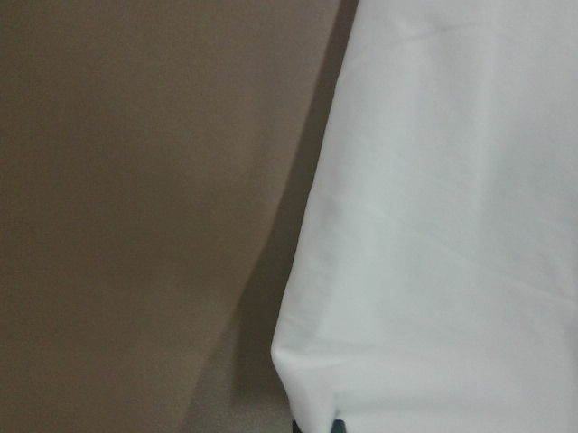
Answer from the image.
From where the picture was taken, the point at (116,415) is about 0.168 meters away.
The point at (218,287) sits 0.175 meters from the camera.
Weighing the point at (364,46) against the point at (557,117) for camera distance, the nearer is the point at (364,46).
